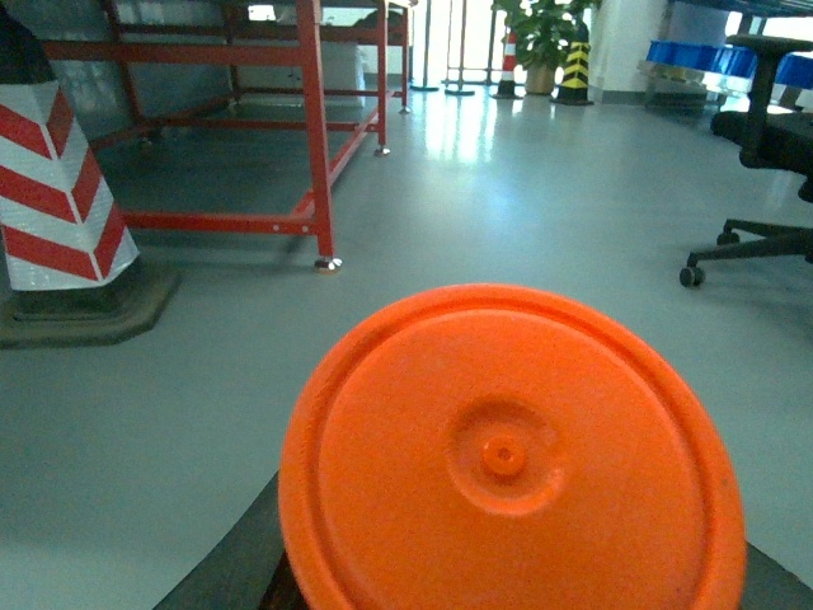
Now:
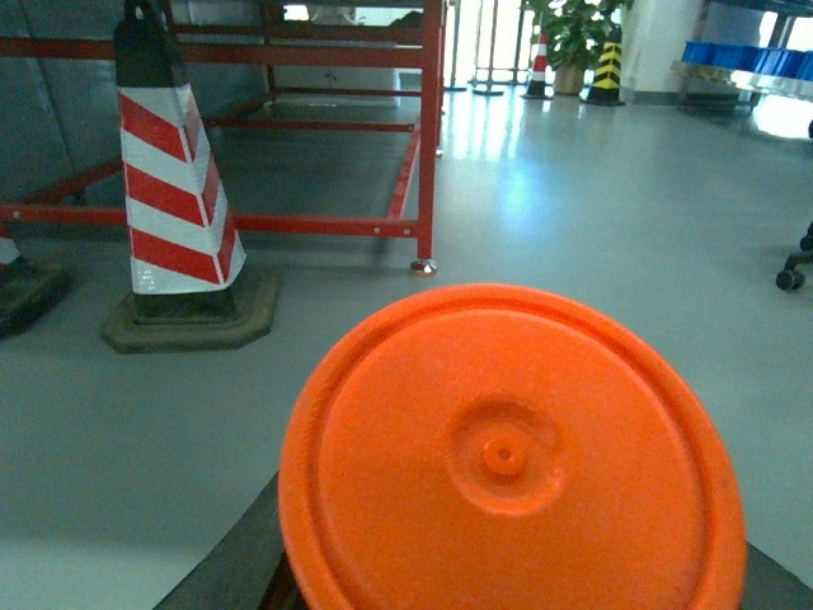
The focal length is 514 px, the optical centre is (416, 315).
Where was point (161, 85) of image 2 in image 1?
[21, 84]
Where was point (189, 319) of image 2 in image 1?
[70, 315]
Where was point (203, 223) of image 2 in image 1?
[76, 219]
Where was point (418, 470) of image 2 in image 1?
moved
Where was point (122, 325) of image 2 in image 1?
[3, 322]
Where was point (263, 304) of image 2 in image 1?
[151, 301]
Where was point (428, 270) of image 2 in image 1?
[332, 267]
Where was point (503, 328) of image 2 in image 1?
moved
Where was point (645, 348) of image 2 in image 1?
on the gripper
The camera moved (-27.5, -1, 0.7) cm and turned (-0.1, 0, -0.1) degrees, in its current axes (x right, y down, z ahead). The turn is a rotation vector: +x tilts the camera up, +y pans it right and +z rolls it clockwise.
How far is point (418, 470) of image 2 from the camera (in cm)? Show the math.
In image 1: it moved, so can't triangulate
Depth by eye ≈ 6.4 cm
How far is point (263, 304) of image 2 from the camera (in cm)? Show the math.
In image 1: (151, 301)
Lens distortion: small
Corrected for the turn = (151, 301) rotated by (0.1, 0, 0.1) degrees = (151, 300)
Shift in x = 151 - 263 = -112 px
Pixels from centre = 151 - 416 = -265 px
Depth = (focal length · move right - pixels from centre · move ahead) / shift = (514 · (-27.5) - (-265) · 0.7) / (-112) = (-14135 - (-185.5)) / (-112) = -13949.5 / (-112) = 124.5 cm
